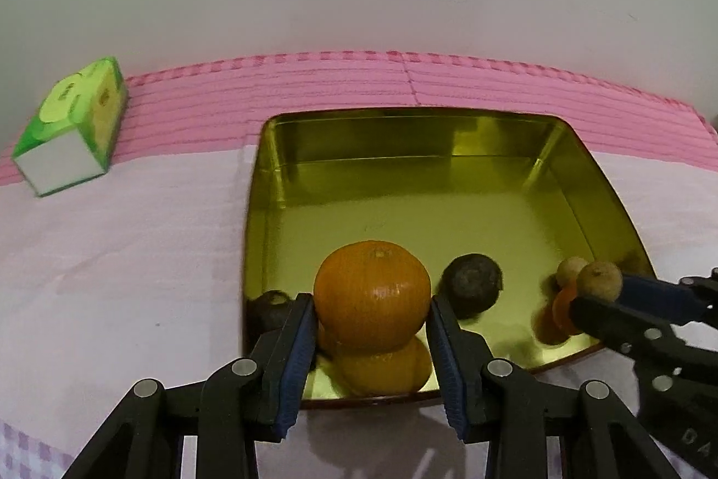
**Question:** If this photo were rotated 360 degrees, which side would the dark fruit at 471,285 be on, right or left?
**Answer:** Right.

**Question:** Were both items moved onto the same ray from the camera without changing their distances, which would be the occluder, the orange at 373,290 or the dark fruit at 471,285?
**Answer:** The orange.

**Question:** A robot reported the dark fruit at 471,285 as the more distant object compared with the orange at 373,290. Was that report accurate?
**Answer:** Yes.

